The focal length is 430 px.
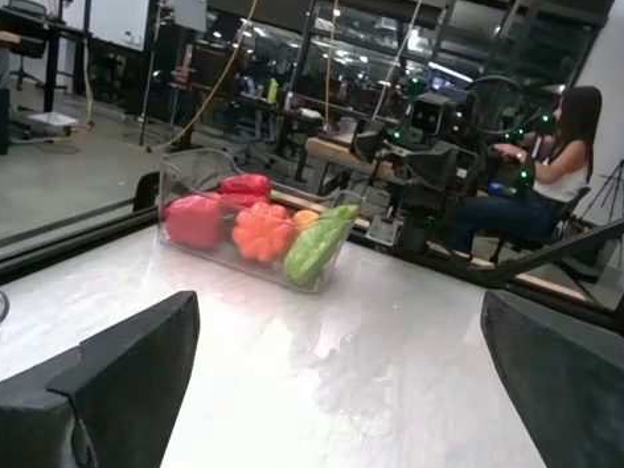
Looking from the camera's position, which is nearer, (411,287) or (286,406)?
(286,406)

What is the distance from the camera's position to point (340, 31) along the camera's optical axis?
462.3 cm

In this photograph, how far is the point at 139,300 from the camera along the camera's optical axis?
0.425m

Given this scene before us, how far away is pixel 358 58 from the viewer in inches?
181.97

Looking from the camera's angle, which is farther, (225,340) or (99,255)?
(99,255)

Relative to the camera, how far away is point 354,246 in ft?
2.509

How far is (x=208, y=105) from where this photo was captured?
470.3 centimetres

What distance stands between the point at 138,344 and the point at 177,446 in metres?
0.245

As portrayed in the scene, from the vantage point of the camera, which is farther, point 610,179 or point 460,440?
point 610,179

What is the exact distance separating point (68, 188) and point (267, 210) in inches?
116.21

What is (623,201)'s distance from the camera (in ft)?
15.490

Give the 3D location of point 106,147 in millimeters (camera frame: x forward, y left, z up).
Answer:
(4208, 2051, 863)

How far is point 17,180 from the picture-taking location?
113.10 inches

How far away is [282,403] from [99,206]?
287.7 cm

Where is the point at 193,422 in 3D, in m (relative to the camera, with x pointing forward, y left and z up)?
(0.302, 0.085, -0.135)

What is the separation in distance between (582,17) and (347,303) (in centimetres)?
522.3

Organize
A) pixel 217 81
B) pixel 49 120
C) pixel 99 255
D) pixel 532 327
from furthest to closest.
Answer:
pixel 217 81 → pixel 49 120 → pixel 99 255 → pixel 532 327

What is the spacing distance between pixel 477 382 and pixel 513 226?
2.081 meters

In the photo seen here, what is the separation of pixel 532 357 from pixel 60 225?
9.126 feet

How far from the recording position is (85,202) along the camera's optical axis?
9.328 feet

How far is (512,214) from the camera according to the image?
2284mm

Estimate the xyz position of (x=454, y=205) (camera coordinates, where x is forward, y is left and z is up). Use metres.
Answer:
(0.711, -0.234, 0.047)

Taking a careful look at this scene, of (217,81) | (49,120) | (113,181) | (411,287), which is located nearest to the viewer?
(411,287)
